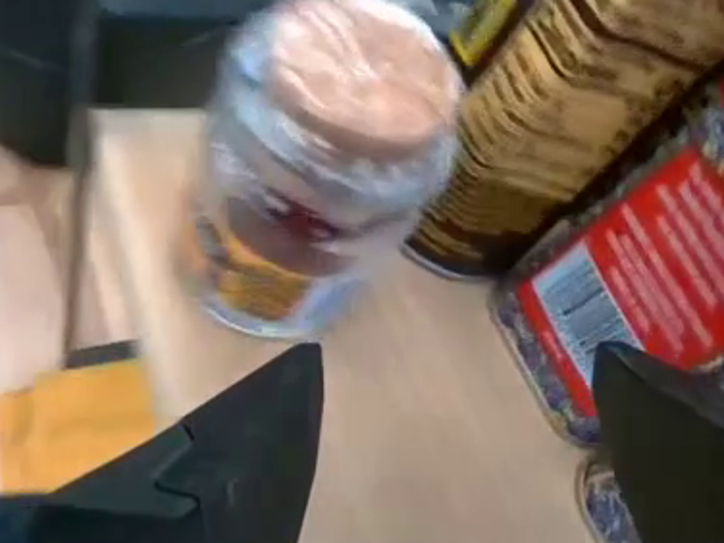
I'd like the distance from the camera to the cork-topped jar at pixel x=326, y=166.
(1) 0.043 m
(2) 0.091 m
2
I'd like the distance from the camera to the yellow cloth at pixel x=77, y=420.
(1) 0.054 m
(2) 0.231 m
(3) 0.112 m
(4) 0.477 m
2
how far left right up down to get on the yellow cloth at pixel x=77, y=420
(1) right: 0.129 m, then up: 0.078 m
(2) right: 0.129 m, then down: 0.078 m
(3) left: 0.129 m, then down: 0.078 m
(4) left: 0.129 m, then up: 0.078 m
3
